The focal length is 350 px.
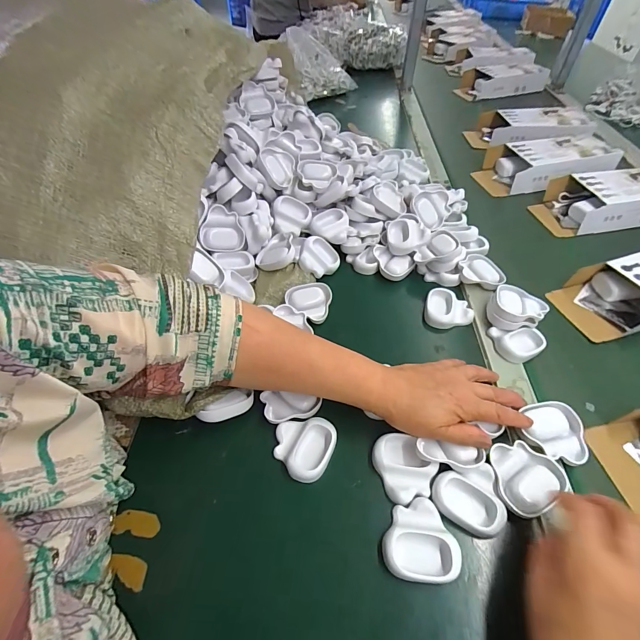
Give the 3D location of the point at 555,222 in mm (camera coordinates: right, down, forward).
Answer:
(410, -169, 604)

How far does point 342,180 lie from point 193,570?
513mm

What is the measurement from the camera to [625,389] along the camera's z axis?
1.273 feet

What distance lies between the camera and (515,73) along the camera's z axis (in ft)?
3.124

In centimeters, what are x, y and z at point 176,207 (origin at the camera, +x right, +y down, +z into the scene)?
(-16.5, -13.0, 40.0)

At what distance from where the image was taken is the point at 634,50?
1.806 metres

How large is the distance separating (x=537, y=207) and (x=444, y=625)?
2.077 ft

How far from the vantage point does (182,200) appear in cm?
40.9

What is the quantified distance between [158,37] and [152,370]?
47.8 centimetres

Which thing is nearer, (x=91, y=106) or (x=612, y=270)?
(x=91, y=106)

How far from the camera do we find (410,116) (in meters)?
0.865

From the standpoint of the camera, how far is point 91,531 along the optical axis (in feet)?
0.851

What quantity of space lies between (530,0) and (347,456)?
82.84 inches

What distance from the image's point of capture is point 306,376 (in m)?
0.337

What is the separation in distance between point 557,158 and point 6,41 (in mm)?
811

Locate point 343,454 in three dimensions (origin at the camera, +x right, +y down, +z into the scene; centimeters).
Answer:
(2.4, 13.7, 35.6)

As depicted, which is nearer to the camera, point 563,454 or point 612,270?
point 563,454

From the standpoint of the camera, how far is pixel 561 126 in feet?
2.409

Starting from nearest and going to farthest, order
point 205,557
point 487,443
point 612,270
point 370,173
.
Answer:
1. point 205,557
2. point 487,443
3. point 612,270
4. point 370,173

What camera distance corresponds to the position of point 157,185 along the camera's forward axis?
15.33 inches

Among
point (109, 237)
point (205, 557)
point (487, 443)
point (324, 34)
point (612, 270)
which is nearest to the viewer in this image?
point (205, 557)

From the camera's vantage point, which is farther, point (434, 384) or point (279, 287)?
point (279, 287)

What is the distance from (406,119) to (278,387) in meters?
0.814
